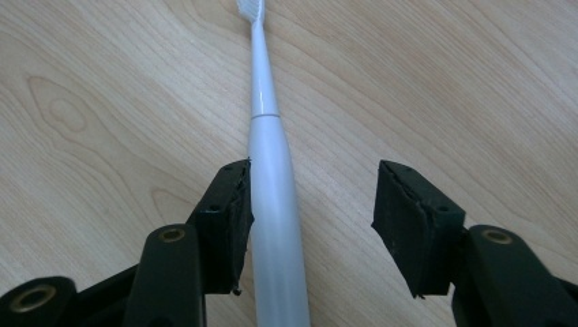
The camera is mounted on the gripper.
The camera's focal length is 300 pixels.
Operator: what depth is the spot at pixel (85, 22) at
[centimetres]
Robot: 17.6
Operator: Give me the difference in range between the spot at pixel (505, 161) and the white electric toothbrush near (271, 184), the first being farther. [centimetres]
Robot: 3.0
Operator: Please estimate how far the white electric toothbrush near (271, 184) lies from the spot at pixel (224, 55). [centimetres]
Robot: 8.7
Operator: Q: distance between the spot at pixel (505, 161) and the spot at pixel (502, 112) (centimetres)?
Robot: 3.0
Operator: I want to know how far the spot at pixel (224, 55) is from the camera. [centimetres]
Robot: 17.6
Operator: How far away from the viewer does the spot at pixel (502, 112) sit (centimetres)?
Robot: 17.8
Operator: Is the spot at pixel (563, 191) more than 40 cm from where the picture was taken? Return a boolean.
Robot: False
